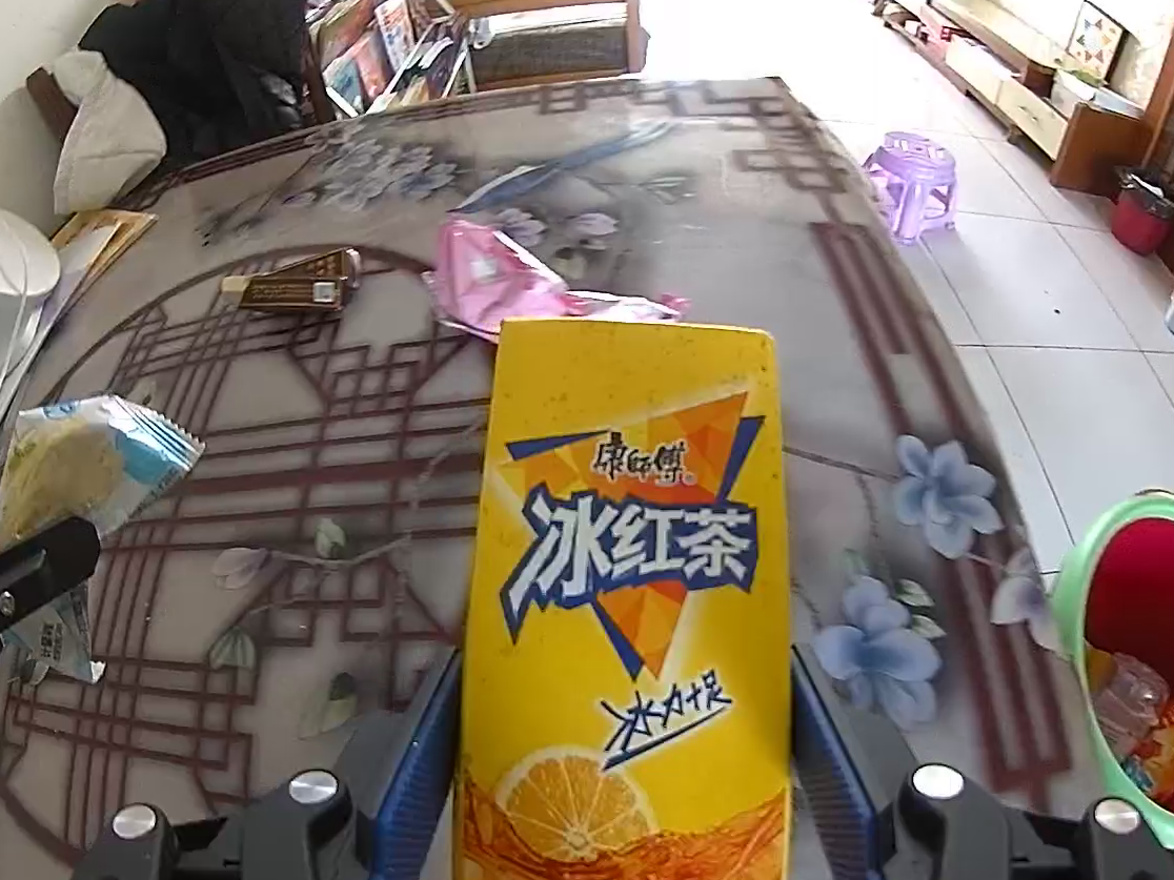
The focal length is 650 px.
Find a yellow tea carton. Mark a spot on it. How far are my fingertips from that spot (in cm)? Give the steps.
Where the fingertips would meet: pixel (630, 673), depth ~ 12.9 cm
Yellow tea carton: pixel (621, 800), depth ~ 9.1 cm
Ahead = object depth - fingertip depth = 9.1 - 12.9 = -3.8 cm
Right of the fingertips ~ -0.2 cm
Down from the fingertips ~ 1.0 cm
Total distance = sqrt(ahead**2 + right**2 + down**2) = sqrt((-3.8)**2 + (-0.2)**2 + 1.0**2) = 3.9 cm
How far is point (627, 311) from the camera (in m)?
0.288
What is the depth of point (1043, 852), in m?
0.061
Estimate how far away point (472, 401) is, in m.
0.319
